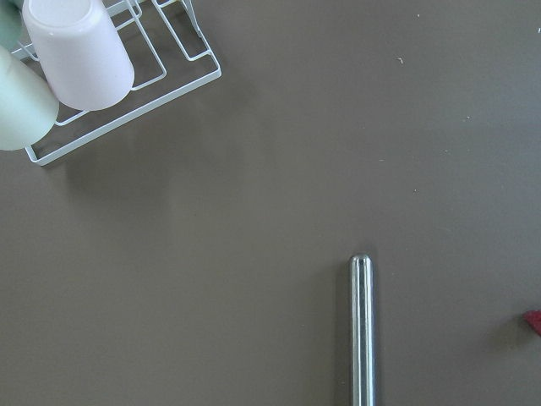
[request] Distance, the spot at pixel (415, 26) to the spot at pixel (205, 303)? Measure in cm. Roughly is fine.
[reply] 40
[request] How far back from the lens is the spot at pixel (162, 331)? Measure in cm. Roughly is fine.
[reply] 40
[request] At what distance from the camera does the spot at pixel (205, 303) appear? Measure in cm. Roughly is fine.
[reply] 41
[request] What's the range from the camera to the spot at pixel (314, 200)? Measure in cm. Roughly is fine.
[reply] 43
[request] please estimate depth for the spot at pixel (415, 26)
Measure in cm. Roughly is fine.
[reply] 47
